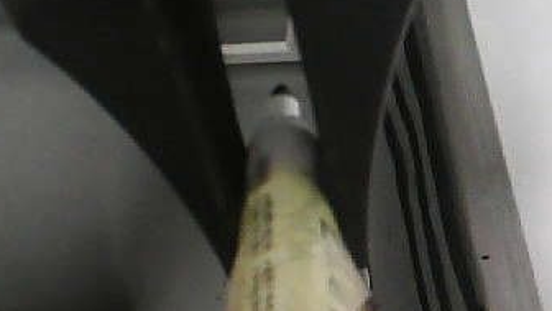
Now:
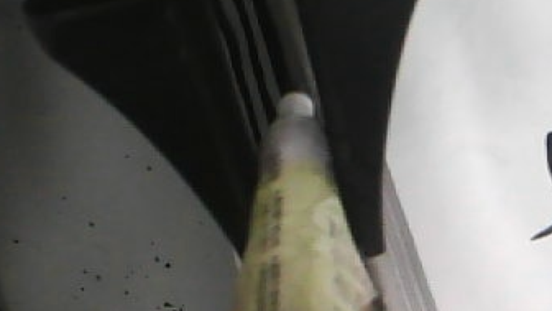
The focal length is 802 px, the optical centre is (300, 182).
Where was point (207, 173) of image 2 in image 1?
moved
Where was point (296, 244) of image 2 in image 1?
moved
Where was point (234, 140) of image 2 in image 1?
moved
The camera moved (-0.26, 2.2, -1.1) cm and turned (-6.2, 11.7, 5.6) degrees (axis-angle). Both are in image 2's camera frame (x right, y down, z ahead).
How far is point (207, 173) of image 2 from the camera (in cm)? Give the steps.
In image 1: it moved, so can't triangulate
Depth by eye ≈ 13.8 cm
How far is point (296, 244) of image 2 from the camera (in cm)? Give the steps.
In image 1: it moved, so can't triangulate
Depth by eye ≈ 12.4 cm
